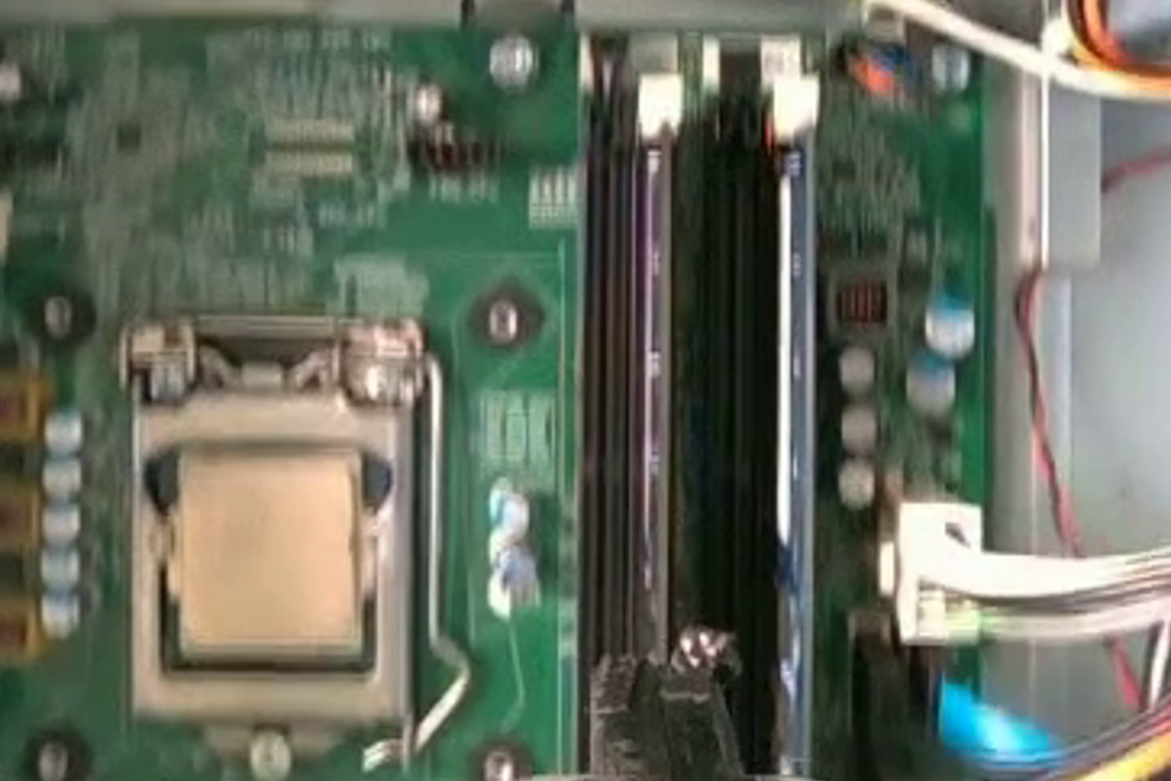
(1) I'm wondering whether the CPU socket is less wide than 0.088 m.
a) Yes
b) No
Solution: a) Yes
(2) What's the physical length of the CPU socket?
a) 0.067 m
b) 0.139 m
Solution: a) 0.067 m
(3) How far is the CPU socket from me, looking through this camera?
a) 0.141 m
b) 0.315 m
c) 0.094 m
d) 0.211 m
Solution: d) 0.211 m
